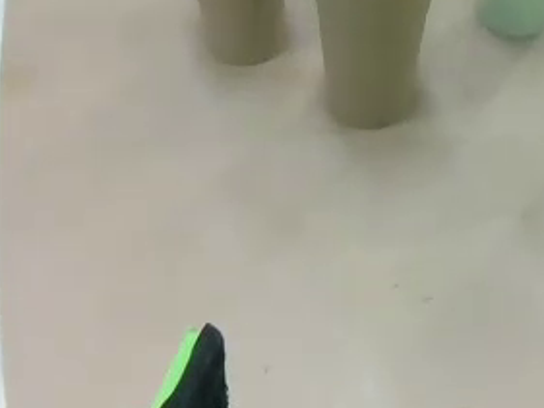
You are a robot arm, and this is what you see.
Input: How far away from the viewer does point <111, 318> sit? Measure in centimeters. Format: JSON
Output: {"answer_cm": 47.1}
Input: How far into the scene is point <39, 207>, counting from the camera? Measure in centimeters. Format: JSON
Output: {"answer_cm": 52.7}
Input: Between point <341, 364> and point <533, 51>, how much farther out is the latter? Measure in centimeters. Format: JSON
Output: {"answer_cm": 13.4}
Input: For this image, is point <322, 151> less than 30cm away from the camera? Format: JSON
Output: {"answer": false}
